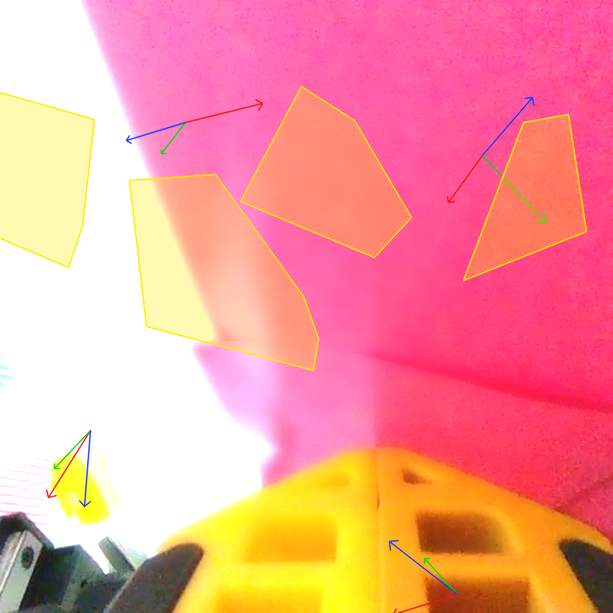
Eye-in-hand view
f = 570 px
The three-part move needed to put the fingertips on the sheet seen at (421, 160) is 0.4 cm right, 5.5 cm up and 0.6 cm back.
